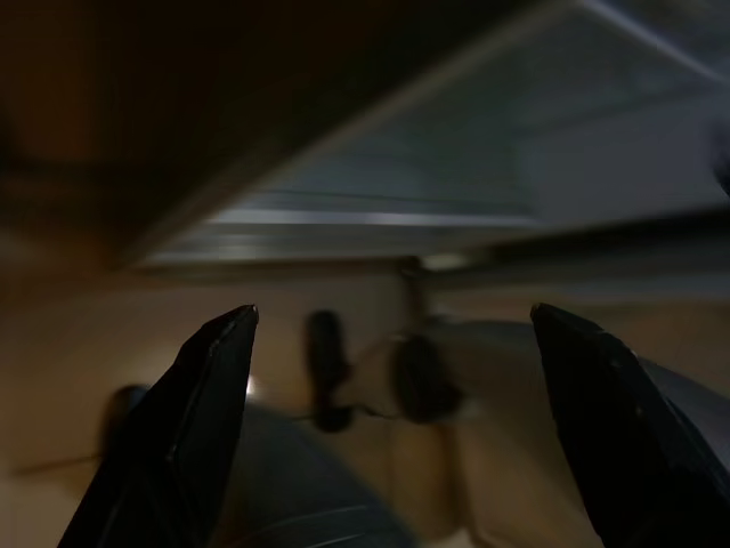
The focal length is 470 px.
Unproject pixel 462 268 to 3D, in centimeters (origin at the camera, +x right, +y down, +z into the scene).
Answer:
(15.4, -0.7, 76.7)

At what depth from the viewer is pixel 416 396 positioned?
42.4cm

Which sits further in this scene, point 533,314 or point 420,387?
point 420,387

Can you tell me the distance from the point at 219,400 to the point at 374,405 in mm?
423

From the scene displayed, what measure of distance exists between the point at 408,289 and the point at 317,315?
0.19 metres

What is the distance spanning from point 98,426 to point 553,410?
2.037 ft

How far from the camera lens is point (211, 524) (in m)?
0.08

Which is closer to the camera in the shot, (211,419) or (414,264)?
(211,419)

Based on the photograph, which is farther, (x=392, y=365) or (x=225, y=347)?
(x=392, y=365)

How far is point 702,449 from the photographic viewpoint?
6.7 centimetres

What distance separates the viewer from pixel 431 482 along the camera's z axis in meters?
0.85

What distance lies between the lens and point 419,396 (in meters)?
0.42

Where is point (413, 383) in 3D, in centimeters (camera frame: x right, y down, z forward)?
(4.1, 10.0, 42.6)

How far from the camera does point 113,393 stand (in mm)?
582

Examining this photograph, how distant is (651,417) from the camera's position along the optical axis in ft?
0.23

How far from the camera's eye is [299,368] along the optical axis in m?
0.72

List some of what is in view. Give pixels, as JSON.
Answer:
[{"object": "pale fridge shelf", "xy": [549, 125]}]

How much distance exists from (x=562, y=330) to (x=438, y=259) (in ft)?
2.40
